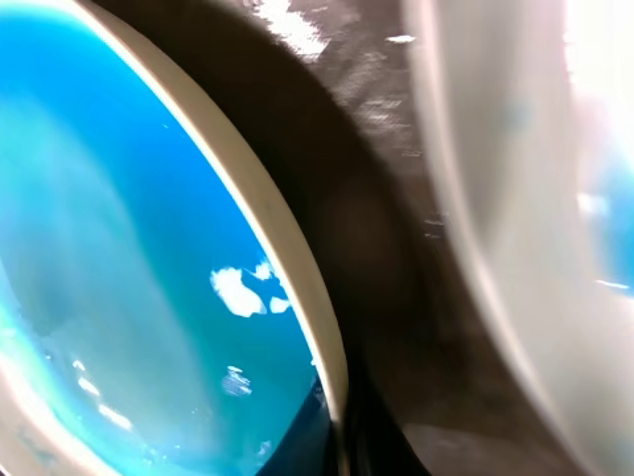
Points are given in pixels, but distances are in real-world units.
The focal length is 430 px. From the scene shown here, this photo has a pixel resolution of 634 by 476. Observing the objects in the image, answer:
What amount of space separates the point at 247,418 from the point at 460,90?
0.313ft

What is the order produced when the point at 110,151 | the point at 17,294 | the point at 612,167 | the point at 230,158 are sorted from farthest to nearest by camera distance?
the point at 17,294
the point at 110,151
the point at 230,158
the point at 612,167

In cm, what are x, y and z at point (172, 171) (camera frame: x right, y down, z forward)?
(-3.1, -1.4, 9.5)

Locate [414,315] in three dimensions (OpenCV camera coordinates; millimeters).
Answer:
(19, 15, 83)

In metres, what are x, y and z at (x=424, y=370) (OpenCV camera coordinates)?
(0.022, 0.027, 0.087)

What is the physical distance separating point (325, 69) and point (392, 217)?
0.03 metres

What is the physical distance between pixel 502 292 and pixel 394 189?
0.03 meters

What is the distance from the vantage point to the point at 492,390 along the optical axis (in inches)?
3.18

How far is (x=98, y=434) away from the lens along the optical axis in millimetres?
160

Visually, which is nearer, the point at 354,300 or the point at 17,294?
the point at 354,300

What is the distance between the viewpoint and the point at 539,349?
0.239 feet

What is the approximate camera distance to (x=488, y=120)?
64 millimetres

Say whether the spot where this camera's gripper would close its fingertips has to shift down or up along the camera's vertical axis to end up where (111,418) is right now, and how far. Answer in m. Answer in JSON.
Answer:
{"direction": "down", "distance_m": 0.028}

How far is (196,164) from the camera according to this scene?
0.09 m

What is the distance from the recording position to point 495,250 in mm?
70

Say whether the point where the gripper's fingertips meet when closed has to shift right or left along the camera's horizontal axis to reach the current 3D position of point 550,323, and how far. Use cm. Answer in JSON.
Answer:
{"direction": "right", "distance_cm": 3.4}

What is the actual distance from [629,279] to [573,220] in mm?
12

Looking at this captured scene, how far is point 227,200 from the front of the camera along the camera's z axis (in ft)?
0.30

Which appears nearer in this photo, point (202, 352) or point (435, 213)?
point (435, 213)

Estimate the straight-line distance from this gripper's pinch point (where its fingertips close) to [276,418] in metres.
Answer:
0.02

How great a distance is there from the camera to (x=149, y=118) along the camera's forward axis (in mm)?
92

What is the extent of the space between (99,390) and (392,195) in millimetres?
129

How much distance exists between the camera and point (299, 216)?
0.284 feet

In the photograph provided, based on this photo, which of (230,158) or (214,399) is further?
(214,399)

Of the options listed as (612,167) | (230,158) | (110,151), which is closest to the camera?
(612,167)

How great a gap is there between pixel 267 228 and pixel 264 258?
0.44 inches

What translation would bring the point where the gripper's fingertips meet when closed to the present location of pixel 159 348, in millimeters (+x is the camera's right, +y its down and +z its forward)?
(-50, -3, 29)
